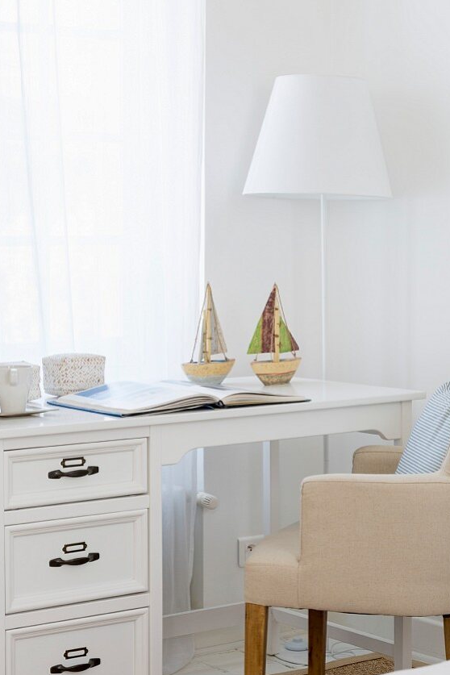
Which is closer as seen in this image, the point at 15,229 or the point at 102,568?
the point at 102,568

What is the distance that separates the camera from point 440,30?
8.89ft

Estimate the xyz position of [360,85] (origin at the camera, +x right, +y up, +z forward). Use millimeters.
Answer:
(347, 648, 2666)

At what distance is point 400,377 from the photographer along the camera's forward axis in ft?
9.45

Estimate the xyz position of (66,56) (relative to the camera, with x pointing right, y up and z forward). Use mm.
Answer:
(-395, 700, 2587)

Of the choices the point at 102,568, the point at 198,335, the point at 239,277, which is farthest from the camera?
the point at 239,277

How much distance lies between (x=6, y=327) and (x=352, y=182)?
0.93 m

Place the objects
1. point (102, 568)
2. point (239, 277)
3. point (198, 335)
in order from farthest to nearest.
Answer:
point (239, 277) > point (198, 335) > point (102, 568)

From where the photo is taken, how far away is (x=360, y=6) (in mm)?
2968

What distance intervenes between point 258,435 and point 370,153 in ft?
2.75

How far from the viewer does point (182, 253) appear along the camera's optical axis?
9.17 feet

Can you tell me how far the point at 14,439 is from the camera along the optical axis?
194 centimetres

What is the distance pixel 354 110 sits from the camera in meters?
2.64

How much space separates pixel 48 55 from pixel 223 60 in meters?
0.55

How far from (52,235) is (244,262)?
2.02ft

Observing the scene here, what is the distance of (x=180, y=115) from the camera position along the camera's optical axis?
279 cm

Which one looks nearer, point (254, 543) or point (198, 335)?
point (198, 335)

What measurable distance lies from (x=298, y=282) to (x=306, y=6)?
0.81 meters

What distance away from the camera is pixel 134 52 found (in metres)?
2.69

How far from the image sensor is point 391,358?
9.53ft

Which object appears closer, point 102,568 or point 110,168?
point 102,568

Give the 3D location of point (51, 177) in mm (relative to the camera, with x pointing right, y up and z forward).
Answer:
(-427, 392, 2557)

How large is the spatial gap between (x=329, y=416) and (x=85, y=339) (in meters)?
0.67
